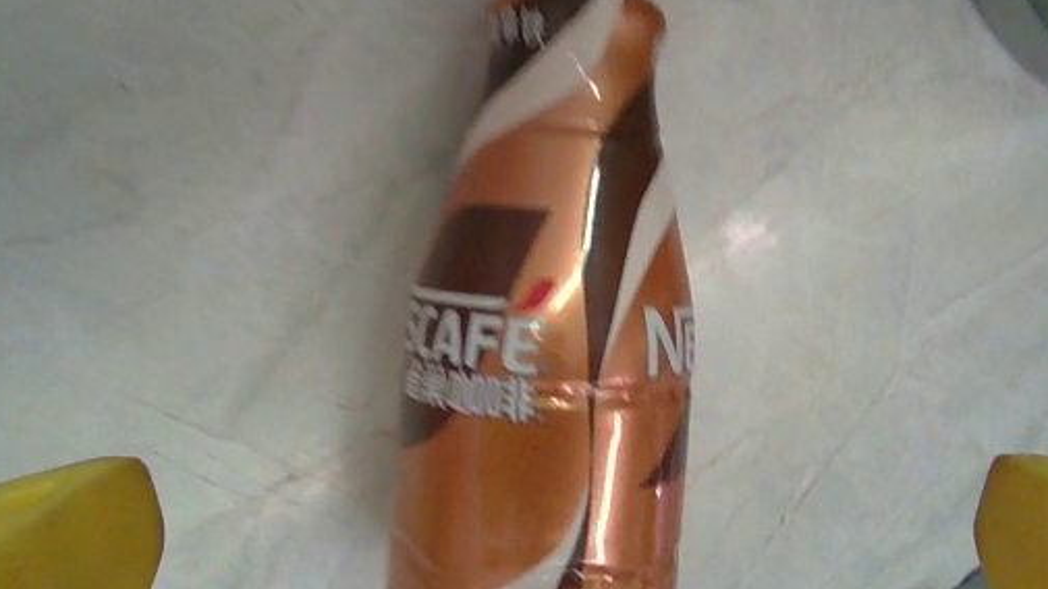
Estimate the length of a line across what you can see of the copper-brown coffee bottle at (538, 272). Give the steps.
Physical size: about 5.0 cm
Edge pixels: (422, 264), (687, 283)
Apparent size = sqrt((687 - 422)^2 + (283 - 264)^2) = 266 px
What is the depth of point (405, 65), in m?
0.177
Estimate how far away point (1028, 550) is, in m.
0.084
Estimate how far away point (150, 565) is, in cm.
9.2
